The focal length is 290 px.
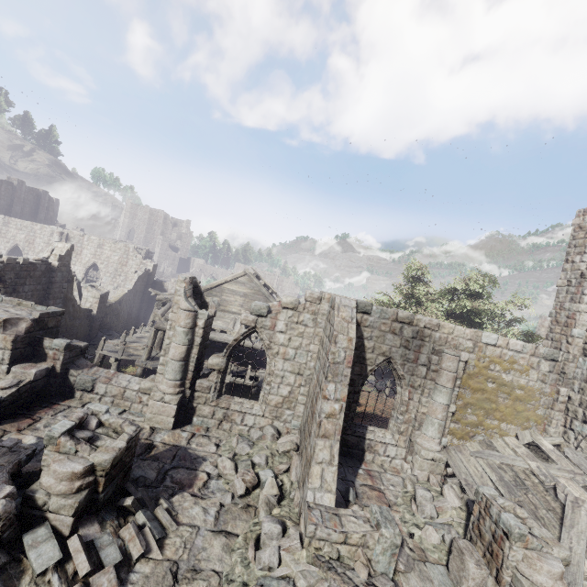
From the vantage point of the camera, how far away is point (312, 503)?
7094mm

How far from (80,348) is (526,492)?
16.4m

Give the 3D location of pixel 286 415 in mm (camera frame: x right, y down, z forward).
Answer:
(-266, 4736, 11352)

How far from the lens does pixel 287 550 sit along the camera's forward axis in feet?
20.7

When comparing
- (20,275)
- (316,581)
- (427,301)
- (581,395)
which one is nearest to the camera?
(316,581)

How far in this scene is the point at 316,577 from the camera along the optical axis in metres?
5.88

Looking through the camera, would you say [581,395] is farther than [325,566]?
Yes

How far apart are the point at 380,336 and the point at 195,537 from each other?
8.25 metres

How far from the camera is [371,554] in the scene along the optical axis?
21.3 feet

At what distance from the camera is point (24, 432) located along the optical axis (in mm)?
8656

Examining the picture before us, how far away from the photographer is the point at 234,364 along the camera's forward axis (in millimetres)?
18906

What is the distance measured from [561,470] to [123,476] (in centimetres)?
1340

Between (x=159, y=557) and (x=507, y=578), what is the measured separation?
7419 mm

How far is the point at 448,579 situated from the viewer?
699 cm

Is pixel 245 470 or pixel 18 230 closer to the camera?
pixel 245 470

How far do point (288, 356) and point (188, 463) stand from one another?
4.71m

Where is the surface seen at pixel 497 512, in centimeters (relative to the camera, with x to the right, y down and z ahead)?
(478, 512, 688)

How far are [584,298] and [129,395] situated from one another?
17845 mm

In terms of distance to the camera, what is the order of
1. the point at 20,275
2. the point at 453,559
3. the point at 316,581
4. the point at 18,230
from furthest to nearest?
the point at 18,230 > the point at 20,275 > the point at 453,559 > the point at 316,581

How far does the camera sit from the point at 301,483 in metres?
8.27

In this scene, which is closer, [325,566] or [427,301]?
[325,566]

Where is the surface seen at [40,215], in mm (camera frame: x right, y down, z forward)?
(-35810, -10983, 41594)

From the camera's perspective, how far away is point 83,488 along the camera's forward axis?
5.69 meters
